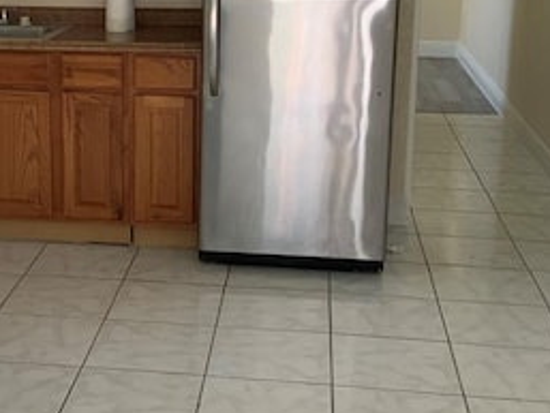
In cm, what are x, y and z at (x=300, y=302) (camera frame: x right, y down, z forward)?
(9, 35, 404)

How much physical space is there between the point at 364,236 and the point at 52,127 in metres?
1.34

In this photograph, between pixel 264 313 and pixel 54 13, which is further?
pixel 54 13

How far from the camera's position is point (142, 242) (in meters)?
4.59

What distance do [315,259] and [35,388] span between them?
1410 millimetres

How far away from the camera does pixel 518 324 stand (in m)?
3.92

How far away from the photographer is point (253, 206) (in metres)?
4.24

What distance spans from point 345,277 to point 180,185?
0.76 meters

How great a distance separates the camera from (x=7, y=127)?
4376 millimetres

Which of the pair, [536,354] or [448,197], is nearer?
[536,354]

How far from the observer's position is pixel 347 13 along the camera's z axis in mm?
4003

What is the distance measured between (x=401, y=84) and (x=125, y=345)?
1.85 metres

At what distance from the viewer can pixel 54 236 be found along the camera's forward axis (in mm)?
4592

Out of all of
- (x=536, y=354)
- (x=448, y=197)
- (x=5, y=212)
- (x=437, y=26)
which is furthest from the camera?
(x=437, y=26)

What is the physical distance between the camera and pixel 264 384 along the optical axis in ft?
11.1

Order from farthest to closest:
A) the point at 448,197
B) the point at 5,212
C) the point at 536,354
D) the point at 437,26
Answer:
the point at 437,26, the point at 448,197, the point at 5,212, the point at 536,354

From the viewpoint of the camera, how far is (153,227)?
15.0 ft

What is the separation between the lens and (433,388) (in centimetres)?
339

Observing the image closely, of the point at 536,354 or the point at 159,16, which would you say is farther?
the point at 159,16

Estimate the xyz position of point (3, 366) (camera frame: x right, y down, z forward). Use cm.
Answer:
(-86, 51, 337)

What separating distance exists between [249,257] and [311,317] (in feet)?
1.70

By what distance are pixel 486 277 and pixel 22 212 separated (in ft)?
6.25

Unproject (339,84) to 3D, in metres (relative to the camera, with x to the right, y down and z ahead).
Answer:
(0.24, -0.46, 4.08)
